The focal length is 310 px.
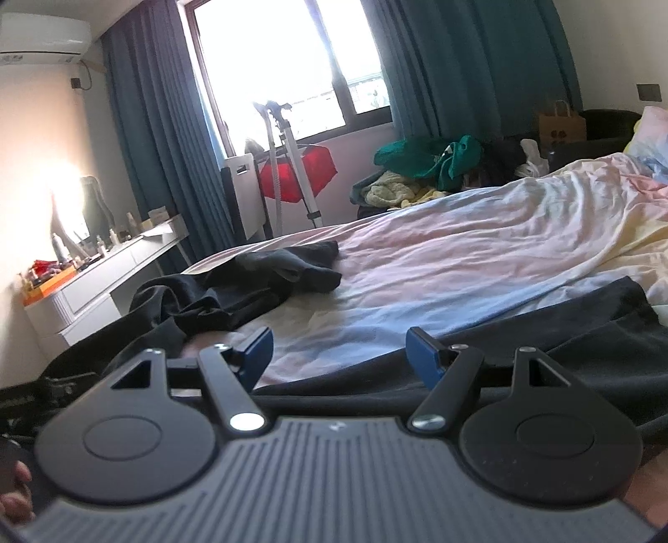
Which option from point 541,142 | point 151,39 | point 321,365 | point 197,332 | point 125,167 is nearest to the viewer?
point 321,365

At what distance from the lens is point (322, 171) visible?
145.3cm

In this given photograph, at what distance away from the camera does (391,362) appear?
30.0 cm

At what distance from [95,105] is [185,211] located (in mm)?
1210

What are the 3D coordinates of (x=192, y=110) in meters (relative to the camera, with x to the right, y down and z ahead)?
(-0.989, -1.017, 1.733)

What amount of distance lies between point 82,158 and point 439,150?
2292 millimetres

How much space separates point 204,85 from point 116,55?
914 mm

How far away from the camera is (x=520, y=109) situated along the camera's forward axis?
1.370m

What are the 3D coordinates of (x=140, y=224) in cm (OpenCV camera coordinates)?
(-136.5, -26.6, 179.7)

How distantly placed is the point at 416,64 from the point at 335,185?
84.9 cm

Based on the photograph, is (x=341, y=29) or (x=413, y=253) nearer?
(x=413, y=253)

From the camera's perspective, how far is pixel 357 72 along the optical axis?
1.681 meters

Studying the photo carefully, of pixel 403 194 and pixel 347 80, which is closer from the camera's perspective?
pixel 403 194

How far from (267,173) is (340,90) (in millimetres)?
784

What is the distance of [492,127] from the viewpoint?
1.446 metres

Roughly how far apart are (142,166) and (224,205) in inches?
31.26

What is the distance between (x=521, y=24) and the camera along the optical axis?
1.152 m

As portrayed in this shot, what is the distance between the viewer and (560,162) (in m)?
0.892

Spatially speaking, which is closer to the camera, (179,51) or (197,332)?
(197,332)

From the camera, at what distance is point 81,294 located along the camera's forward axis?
1030 millimetres

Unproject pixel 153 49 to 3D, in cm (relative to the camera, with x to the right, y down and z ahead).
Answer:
(-137.3, -156.1, 156.2)

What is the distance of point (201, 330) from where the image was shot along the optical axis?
1.550 feet

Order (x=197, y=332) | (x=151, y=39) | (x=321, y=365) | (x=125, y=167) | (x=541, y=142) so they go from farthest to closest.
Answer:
(x=125, y=167) → (x=151, y=39) → (x=541, y=142) → (x=197, y=332) → (x=321, y=365)
